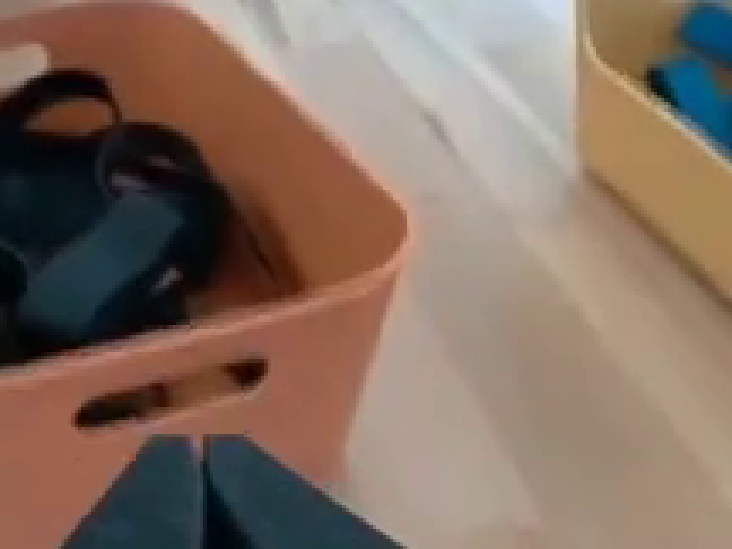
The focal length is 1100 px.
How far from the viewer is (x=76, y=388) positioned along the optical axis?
0.752 ft

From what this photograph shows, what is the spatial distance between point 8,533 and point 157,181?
0.132 meters

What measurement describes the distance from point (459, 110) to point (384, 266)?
0.240 m

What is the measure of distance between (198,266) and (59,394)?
0.131 m

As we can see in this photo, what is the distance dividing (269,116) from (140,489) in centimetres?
26.5

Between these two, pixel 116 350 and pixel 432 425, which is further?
pixel 432 425

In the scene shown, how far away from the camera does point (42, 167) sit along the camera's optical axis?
1.153 feet

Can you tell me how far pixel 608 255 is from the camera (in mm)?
421

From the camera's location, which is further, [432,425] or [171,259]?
[432,425]

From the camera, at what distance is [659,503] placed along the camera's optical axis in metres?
0.321

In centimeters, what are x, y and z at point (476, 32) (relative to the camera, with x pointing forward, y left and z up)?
(58.6, -5.1, 12.0)

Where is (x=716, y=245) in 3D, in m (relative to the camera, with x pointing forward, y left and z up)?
(0.391, -0.107, 0.009)

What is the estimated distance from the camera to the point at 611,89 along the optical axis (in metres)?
0.425

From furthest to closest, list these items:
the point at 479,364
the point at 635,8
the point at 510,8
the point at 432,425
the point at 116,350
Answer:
the point at 510,8
the point at 635,8
the point at 479,364
the point at 432,425
the point at 116,350

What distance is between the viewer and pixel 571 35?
0.584 meters

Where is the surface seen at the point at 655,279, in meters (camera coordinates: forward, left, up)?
(0.411, -0.094, -0.002)

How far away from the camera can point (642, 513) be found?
31.8 centimetres

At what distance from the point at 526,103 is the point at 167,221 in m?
0.250

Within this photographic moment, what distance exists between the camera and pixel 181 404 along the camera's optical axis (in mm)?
254

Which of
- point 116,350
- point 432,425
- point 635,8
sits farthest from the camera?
point 635,8

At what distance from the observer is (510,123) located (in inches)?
19.76

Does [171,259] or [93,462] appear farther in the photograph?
[171,259]

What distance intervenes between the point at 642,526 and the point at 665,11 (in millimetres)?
236
